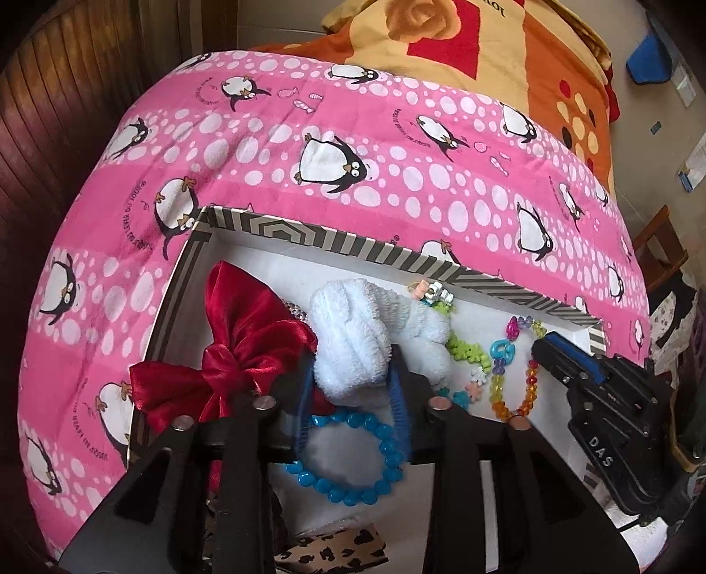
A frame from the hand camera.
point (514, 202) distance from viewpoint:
21.1 cm
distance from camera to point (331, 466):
12.4 cm
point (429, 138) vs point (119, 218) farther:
point (429, 138)
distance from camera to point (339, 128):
19.6 cm
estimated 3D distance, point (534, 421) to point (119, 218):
34.0 cm
